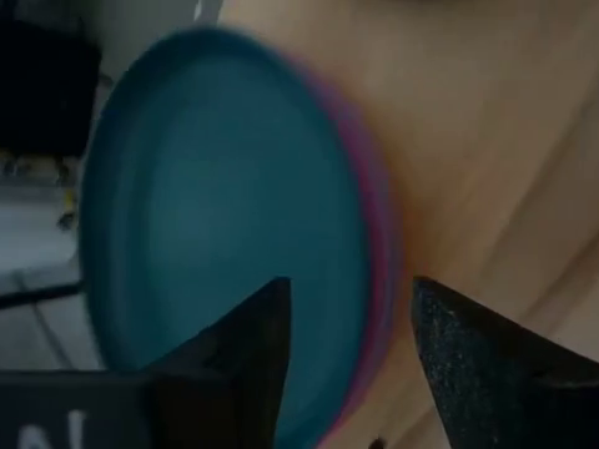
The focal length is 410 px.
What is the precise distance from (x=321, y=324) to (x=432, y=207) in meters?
0.072

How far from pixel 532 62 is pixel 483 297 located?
112 millimetres

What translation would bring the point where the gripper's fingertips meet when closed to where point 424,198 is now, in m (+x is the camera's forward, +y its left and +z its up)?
(0.060, -0.037, 0.031)

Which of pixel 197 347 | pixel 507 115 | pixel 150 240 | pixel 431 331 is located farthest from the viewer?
pixel 150 240

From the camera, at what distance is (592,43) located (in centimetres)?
13.1

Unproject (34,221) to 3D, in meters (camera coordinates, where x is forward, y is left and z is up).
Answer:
(2.304, 1.468, 0.017)

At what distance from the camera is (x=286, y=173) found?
0.192 meters

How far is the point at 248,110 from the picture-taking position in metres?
0.199

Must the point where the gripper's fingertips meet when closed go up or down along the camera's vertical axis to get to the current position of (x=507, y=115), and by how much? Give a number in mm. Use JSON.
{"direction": "up", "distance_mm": 61}

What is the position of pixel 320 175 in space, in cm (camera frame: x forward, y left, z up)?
(17.8, -0.9, 2.2)

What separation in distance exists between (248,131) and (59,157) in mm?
2132

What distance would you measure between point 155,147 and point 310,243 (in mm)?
121

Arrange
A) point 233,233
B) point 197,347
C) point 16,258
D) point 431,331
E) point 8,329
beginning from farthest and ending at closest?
point 8,329 > point 16,258 > point 233,233 > point 431,331 > point 197,347

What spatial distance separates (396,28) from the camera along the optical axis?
0.567ft

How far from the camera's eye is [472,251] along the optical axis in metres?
0.159

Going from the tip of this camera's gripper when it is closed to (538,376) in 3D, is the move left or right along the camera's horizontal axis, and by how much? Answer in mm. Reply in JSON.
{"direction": "right", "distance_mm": 19}

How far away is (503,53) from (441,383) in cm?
12.6

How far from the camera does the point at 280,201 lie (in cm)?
19.8

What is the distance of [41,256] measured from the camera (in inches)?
89.43

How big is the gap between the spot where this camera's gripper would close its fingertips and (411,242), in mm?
74

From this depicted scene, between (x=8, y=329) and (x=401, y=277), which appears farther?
(x=8, y=329)

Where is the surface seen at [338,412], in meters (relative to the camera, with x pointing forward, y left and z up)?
(0.173, -0.017, -0.081)

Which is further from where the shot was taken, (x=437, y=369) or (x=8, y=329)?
(x=8, y=329)

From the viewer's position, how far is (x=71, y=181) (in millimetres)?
2331

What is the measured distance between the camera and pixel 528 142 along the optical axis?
0.473 feet

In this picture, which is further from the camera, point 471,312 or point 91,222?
point 91,222

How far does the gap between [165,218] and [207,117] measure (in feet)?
0.235
